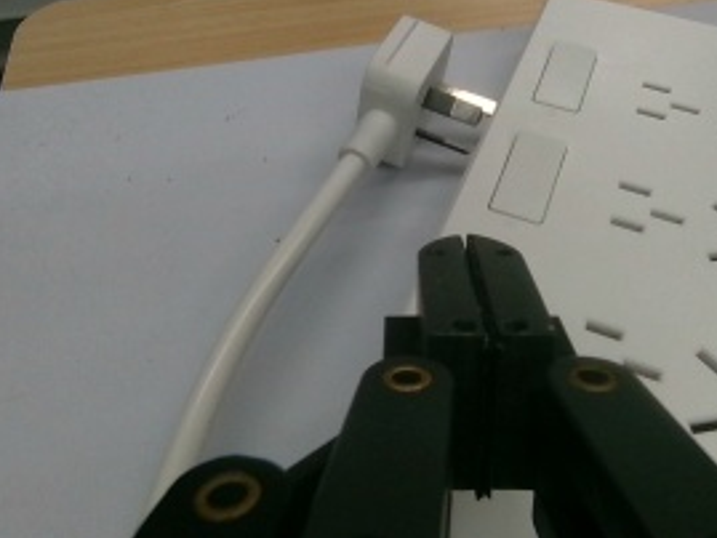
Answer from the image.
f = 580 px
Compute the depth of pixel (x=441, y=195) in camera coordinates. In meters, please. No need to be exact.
Approximately 0.18 meters.
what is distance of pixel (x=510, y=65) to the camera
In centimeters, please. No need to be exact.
I'd estimate 21 centimeters.
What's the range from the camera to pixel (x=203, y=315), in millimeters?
159 millimeters from the camera.
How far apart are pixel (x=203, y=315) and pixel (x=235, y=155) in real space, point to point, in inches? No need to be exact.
2 inches
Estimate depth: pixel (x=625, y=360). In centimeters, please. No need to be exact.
That's 12 centimeters.
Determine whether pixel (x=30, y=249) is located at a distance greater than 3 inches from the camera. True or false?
True
